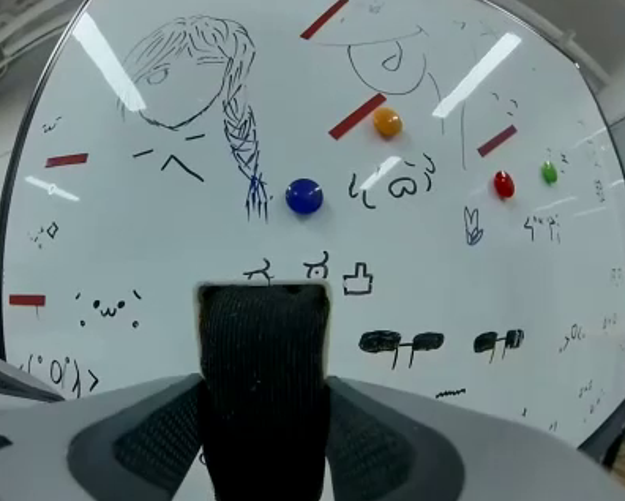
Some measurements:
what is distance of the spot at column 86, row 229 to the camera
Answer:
roughly 6.1 inches
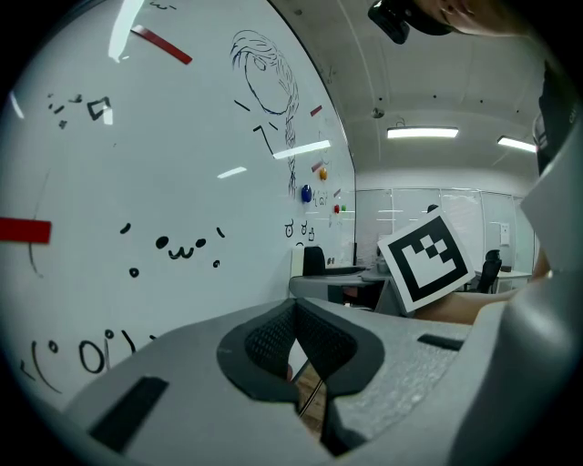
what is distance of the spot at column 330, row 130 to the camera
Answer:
roughly 15.1 inches
